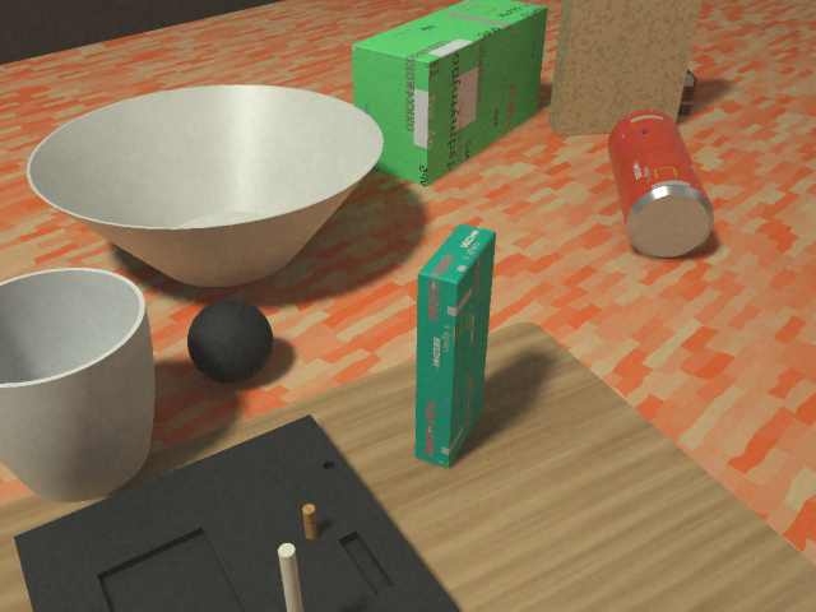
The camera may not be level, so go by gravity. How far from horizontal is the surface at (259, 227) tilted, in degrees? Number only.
53

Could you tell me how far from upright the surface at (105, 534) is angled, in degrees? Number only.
90

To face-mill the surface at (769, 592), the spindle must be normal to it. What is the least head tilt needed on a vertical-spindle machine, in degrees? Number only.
0

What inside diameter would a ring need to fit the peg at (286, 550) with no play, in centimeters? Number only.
0.5

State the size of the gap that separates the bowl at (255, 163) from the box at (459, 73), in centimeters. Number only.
4.6

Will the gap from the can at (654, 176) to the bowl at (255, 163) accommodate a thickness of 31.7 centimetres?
no

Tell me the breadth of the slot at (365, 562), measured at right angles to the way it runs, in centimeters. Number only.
0.8

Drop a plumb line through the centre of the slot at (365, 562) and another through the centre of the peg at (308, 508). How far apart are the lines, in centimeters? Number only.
2.5

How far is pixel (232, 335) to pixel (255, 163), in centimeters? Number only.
20.9

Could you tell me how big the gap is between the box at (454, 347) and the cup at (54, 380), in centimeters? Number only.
11.1

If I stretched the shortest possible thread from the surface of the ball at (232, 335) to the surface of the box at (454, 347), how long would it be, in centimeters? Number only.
9.0

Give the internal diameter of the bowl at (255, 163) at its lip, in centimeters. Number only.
20.5

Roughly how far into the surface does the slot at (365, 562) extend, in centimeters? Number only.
0.5

